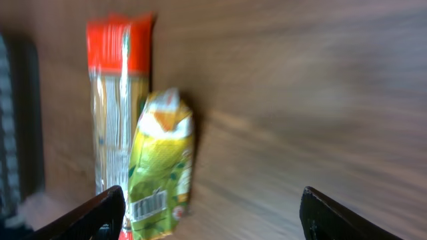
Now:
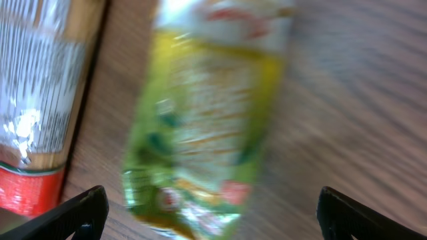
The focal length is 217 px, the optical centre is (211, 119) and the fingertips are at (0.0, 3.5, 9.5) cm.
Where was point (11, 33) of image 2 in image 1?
[111, 154]
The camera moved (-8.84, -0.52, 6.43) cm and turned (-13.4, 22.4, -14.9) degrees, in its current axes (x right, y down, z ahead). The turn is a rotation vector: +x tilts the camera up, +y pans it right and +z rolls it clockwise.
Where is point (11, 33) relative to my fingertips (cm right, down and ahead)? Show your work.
Match in image 1: (111, 154)
Lens distortion: small
Corrected for the turn = (111, 154) rotated by (13.4, -22.4, 14.9) degrees = (-24, 56)
Parallax in x = -24 - 11 = -35 px
Pixels from centre = -24 - 211 = -235 px
Depth = (focal length * move right - pixels from centre * move ahead) / parallax = (217 * (-8.84) - (-235) * 6.43) / (-35) = (-1918.28 - (-1511.05)) / (-35) = -407.23 / (-35) = 11.6 cm
Right of the camera = (x - centre x) * depth / focal length = (11 - 211) * 11.6 / 217 = -10.7 cm
Down from the camera = (y - centre y) * depth / focal length = (33 - 119) * 11.6 / 217 = -4.6 cm
From the fingertips = (right, down, depth) - fingertips = (-10.7, -4.6, 11.6) - (0.0, 3.5, 9.5) = (-10.7, -8.1, 2.1) cm
Would closing now pinch that exact spot? no
